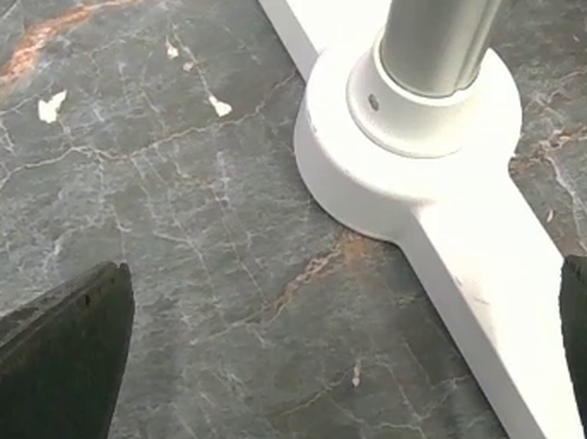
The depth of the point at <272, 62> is 222mm.
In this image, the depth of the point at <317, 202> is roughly 202mm.
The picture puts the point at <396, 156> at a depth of 180mm.
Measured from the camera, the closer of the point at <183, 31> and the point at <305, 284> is the point at <305, 284>.
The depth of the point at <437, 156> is 181mm.
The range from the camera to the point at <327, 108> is 182mm.
